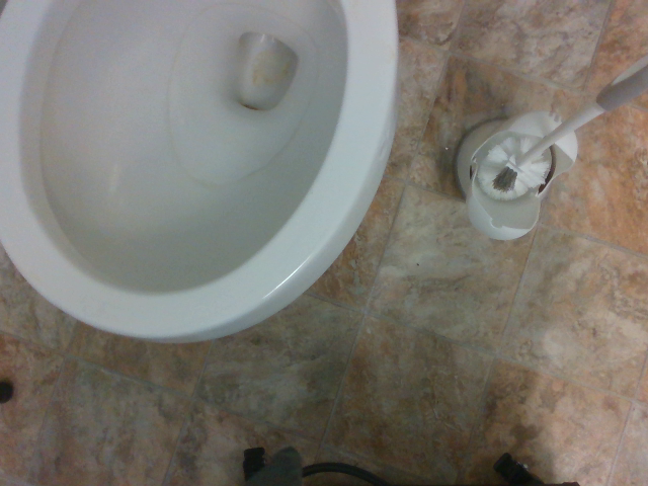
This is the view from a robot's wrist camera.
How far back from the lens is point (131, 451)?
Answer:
roughly 0.848 metres
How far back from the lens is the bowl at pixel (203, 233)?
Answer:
roughly 0.604 metres
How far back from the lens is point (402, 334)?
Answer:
roughly 0.842 metres
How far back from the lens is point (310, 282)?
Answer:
roughly 0.503 metres
